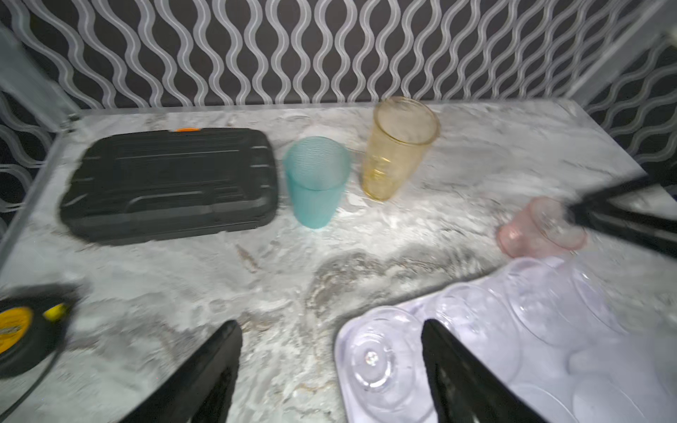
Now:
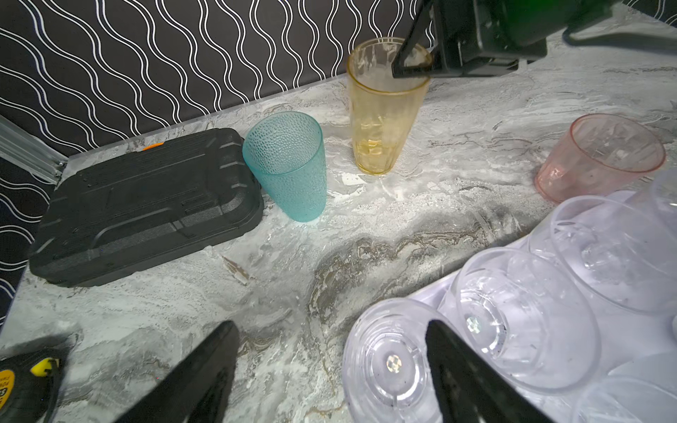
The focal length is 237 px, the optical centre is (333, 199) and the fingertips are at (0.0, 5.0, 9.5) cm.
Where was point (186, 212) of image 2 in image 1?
[217, 199]
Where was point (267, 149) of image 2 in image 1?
[305, 167]
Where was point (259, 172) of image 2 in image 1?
[295, 183]
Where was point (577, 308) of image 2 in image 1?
[511, 337]
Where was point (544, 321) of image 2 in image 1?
[487, 343]
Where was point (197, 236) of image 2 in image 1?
[221, 221]
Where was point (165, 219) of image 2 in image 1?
[197, 201]
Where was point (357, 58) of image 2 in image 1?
[384, 108]
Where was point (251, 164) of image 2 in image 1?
[291, 175]
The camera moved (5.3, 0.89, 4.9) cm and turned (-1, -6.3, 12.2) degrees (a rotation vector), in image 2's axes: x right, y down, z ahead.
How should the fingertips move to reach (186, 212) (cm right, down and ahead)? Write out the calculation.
Same point in image 1: (217, 199)
Lens distortion: small
Without the rotation = (217, 199) rotated by (1, 6.3, -12.2) degrees = (250, 216)
Disparity in x = 250 - 186 = 64 px
Pixels from centre = 250 - 333 = -83 px
Depth = (focal length * move right - pixels from centre * move ahead) / disparity = (237 * 5.3 - (-83) * 4.9) / 64 = (1256.1 - (-406.7)) / 64 = 1662.8 / 64 = 26.0 cm
Right of the camera = (x - centre x) * depth / focal length = (186 - 333) * 26.0 / 237 = -16.1 cm
Down from the camera = (y - centre y) * depth / focal length = (212 - 199) * 26.0 / 237 = 1.4 cm
From the fingertips = (right, down, depth) - fingertips = (-16.1, 1.4, 26.0) - (0.0, 5.0, 9.5) = (-16.1, -3.6, 16.5) cm
Would closing now pinch that exact spot? no
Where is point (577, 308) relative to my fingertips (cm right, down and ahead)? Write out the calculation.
Same point in image 1: (511, 337)
Lens distortion: small, but non-square pixels can throw off triangulation
Depth by eye ~ 15.8 cm
Right of the camera ~ 16.3 cm
Down from the camera ~ 6.8 cm
From the fingertips = (right, down, depth) - fingertips = (16.3, 6.8, 15.8) - (0.0, 5.0, 9.5) = (16.3, 1.8, 6.3) cm
Would closing now pinch that exact spot? no
